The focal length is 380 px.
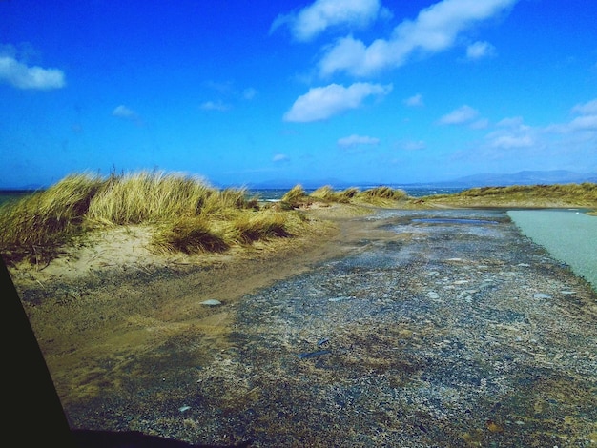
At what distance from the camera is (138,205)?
7.40 metres

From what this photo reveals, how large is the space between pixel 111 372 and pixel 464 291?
345 centimetres

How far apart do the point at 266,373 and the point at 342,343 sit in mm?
686

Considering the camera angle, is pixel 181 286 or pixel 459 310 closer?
pixel 459 310

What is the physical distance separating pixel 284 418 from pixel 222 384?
505mm

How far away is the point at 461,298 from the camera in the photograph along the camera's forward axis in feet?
12.6

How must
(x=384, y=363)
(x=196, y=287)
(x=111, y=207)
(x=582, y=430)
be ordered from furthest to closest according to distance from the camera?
(x=111, y=207) > (x=196, y=287) > (x=384, y=363) > (x=582, y=430)

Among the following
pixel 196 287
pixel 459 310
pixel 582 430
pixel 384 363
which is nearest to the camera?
pixel 582 430

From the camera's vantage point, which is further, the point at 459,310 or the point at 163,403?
the point at 459,310

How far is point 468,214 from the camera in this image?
1524 centimetres

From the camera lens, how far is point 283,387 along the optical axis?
2211 millimetres

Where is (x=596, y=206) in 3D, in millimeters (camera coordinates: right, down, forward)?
(15772, -934, 20094)

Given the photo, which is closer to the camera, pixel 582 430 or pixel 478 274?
pixel 582 430

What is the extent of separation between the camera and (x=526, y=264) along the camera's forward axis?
5.40 m

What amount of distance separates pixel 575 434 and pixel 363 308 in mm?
2000

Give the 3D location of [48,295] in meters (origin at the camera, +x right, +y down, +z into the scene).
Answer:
(-2.58, 0.74, 3.92)

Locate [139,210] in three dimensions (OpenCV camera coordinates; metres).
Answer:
(-3.07, -0.27, 7.34)

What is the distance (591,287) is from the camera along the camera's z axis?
13.3ft

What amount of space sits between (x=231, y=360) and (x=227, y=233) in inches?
180

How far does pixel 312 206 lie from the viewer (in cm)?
1644

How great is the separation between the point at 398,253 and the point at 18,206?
5.95 metres

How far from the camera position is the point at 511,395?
209 centimetres

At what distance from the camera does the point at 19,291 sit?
395cm
